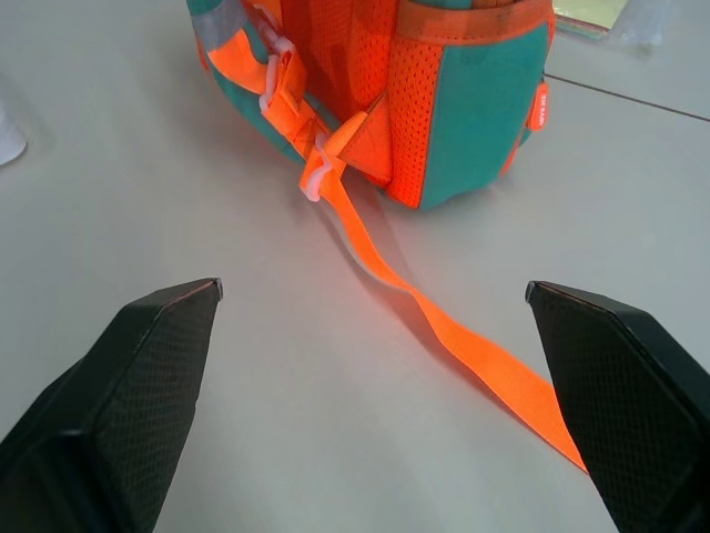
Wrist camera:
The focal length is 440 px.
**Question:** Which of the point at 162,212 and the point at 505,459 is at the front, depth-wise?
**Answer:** point at 505,459

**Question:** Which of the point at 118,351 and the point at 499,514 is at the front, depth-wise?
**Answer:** point at 118,351

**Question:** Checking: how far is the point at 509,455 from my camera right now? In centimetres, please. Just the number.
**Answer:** 16.5

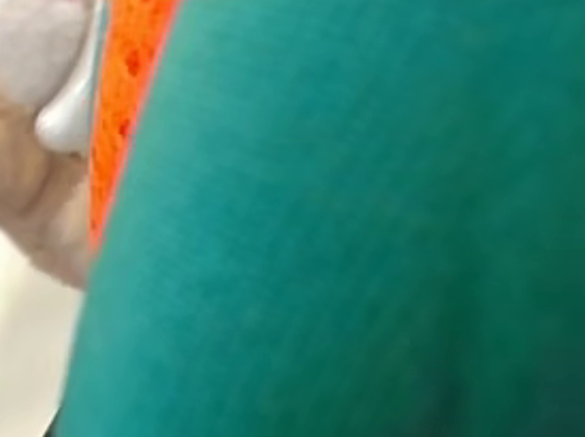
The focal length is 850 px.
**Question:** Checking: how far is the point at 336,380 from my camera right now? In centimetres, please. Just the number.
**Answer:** 5.0

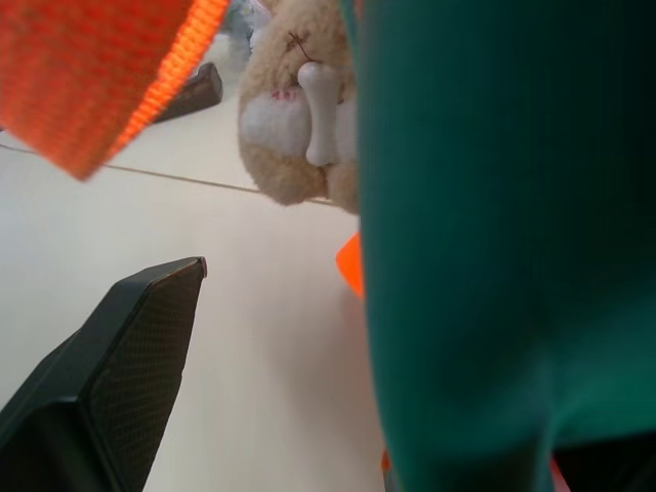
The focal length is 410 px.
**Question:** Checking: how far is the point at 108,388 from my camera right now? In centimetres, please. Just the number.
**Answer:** 5.9

